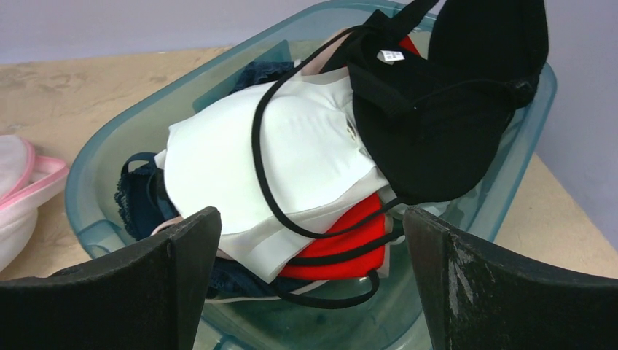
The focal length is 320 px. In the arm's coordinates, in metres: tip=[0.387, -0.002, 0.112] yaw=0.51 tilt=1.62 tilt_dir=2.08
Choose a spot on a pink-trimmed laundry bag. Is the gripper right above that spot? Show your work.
Pink-trimmed laundry bag: at (33, 174)
Spot straight below the gripper: (313, 250)
Offset right in the picture ≈ -0.242 m
Offset up in the picture ≈ 0.094 m
Picture right, in the arm's axes = (cos(yaw), sin(yaw)) = (cos(0.51), sin(0.51)) = (0.873, 0.488)
Picture up, in the arm's axes = (-sin(yaw), cos(yaw)) = (-0.488, 0.873)
Move = offset right · picture right + offset up · picture up = -0.242 · (0.873, 0.488) + 0.094 · (-0.488, 0.873) = (-0.257, -0.036) m
New position = tip + move = (0.387, -0.002) + (-0.257, -0.036) = (0.130, -0.038) m
Distance to move = √((-0.257)² + (-0.036)²) = 0.260 m
Lined up (within 0.02 m)? 0.260 ≥ 0.02, so no
